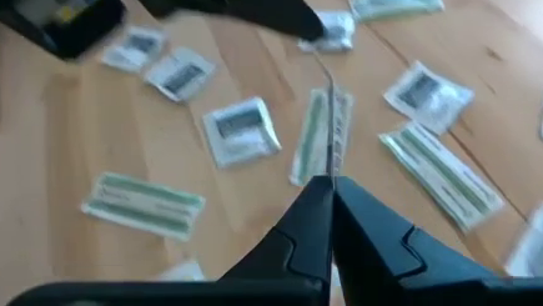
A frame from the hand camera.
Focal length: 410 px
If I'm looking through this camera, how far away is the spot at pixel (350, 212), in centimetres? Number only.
8.4
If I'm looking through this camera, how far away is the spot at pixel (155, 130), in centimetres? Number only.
34.7
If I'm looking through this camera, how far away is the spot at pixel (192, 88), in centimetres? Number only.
36.8
